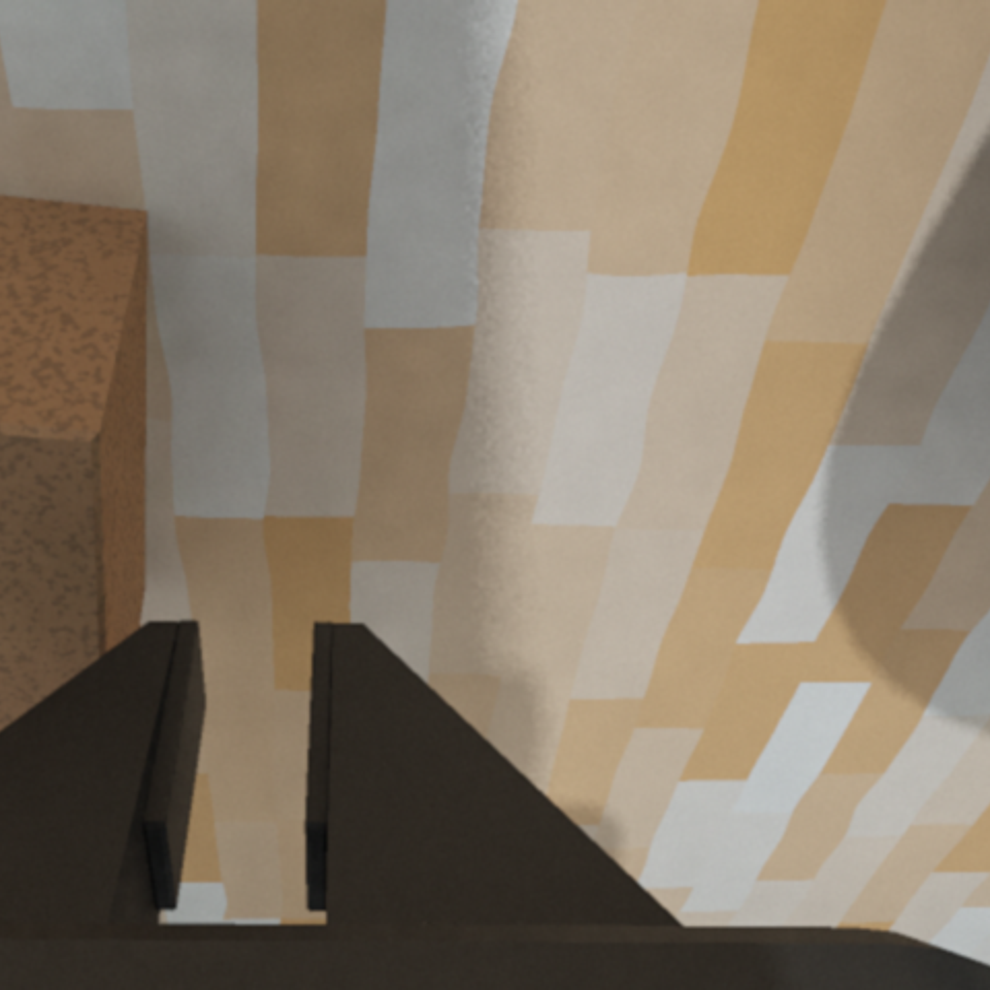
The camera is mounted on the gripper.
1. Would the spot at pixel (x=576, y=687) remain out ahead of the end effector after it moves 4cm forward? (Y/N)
Y
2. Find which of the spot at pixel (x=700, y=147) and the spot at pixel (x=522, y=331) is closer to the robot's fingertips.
Comparing distances from the fingertips to the spot at pixel (x=700, y=147) and to the spot at pixel (x=522, y=331), the shorter one belongs to the spot at pixel (x=522, y=331).
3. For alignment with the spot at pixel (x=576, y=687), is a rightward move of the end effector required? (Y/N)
Y
